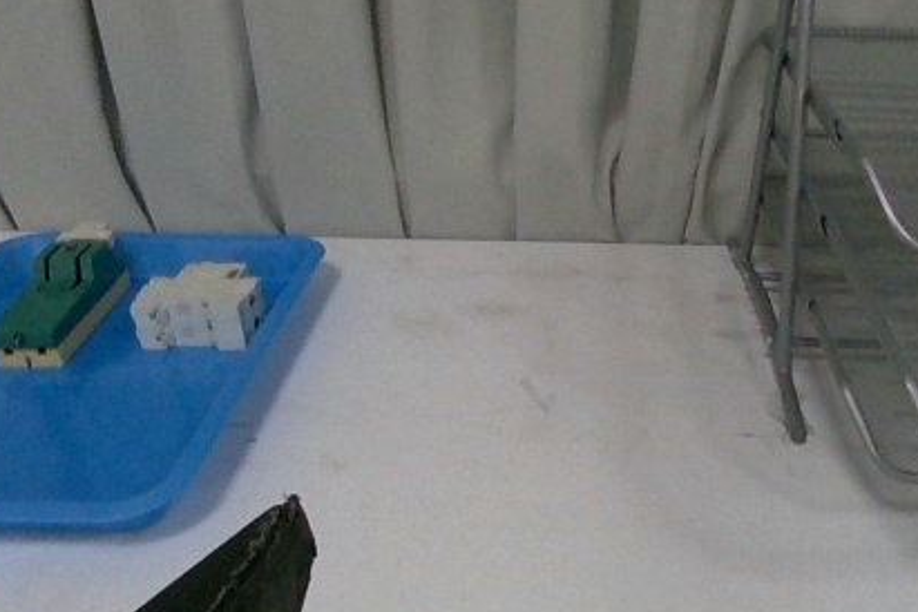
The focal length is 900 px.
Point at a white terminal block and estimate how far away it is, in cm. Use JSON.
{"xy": [199, 311], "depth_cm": 58.8}
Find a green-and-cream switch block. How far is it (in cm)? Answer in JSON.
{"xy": [52, 302], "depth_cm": 60.2}
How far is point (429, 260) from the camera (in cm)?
73.5
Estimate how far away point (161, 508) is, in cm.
43.1
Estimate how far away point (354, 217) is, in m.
0.733
